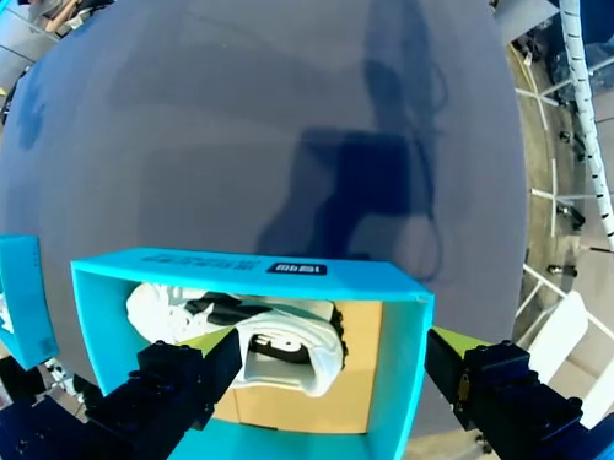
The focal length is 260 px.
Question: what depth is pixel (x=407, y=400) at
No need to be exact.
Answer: Measured from the camera, pixel (x=407, y=400) is 190 millimeters away.

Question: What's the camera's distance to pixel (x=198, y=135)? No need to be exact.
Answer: In camera coordinates, pixel (x=198, y=135) has a depth of 330 millimeters.

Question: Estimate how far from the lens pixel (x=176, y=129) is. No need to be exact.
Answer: In this image, the depth of pixel (x=176, y=129) is roughly 332 millimeters.

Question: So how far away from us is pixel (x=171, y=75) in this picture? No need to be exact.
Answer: The distance from the camera to pixel (x=171, y=75) is 330 millimeters.

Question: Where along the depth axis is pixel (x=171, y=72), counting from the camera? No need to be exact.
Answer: The z-distance from the camera to pixel (x=171, y=72) is 330 millimeters.

